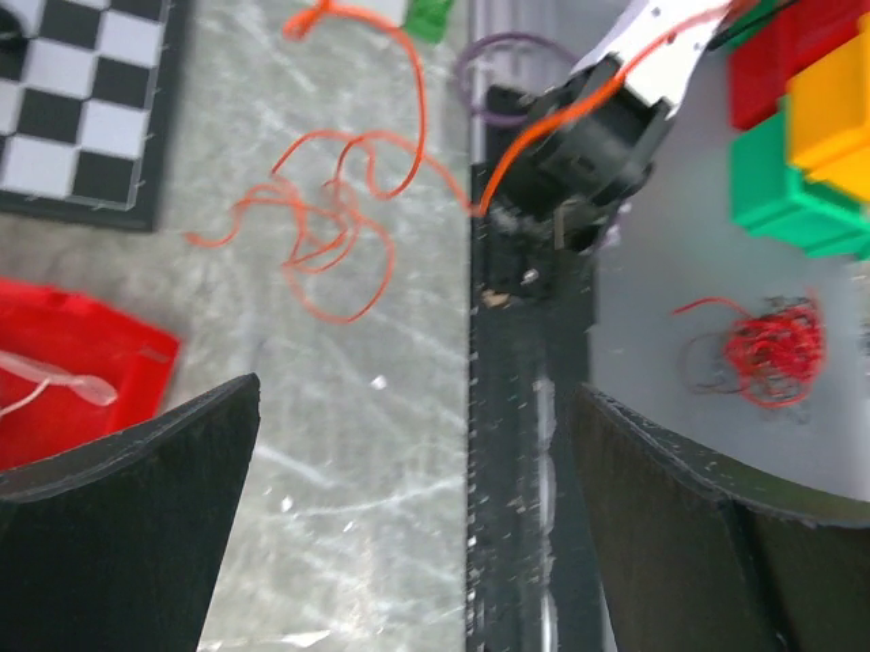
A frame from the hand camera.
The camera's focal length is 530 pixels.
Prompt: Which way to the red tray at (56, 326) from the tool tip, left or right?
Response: left

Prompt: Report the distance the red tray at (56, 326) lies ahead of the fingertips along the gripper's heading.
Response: roughly 0.116 metres

